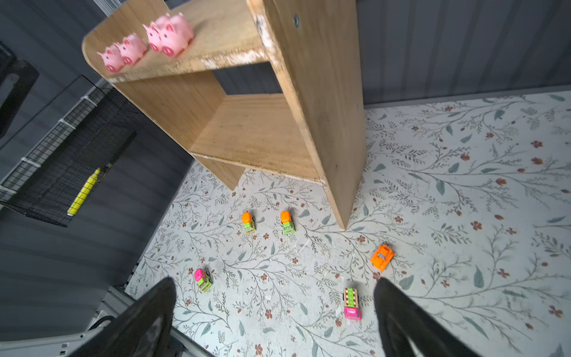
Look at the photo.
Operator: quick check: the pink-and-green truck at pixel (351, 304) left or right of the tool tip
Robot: Right
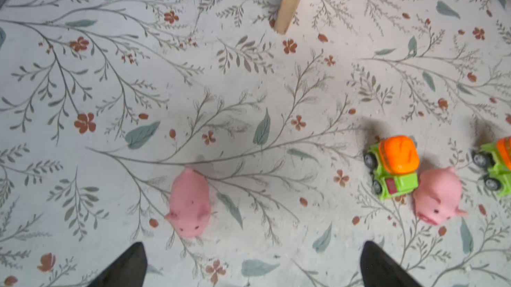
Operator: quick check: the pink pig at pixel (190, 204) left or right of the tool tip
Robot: Left
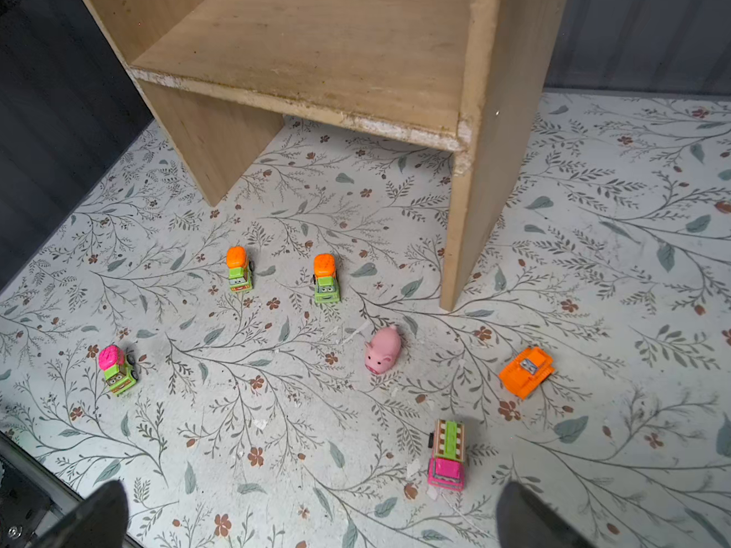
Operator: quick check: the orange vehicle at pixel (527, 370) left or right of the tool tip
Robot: Right
